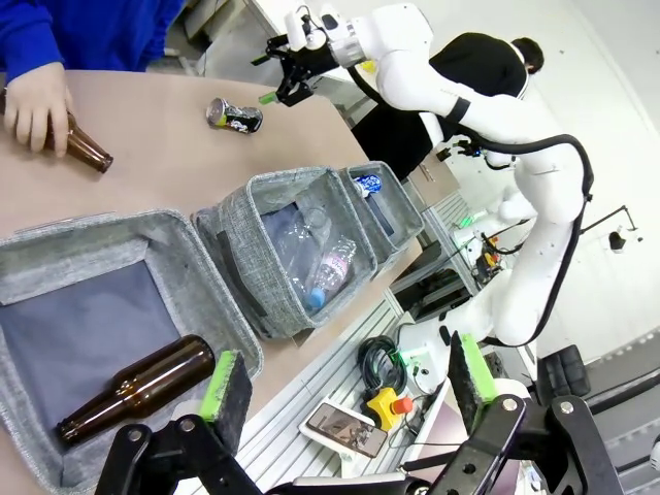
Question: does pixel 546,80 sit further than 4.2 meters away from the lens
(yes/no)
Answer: no

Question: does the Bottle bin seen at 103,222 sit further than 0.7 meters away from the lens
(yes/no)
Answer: no

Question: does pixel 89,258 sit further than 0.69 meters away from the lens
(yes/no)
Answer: no

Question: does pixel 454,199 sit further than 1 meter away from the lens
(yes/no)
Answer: yes

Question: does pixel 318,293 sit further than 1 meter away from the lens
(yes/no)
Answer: no

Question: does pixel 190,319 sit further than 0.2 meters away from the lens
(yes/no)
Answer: yes

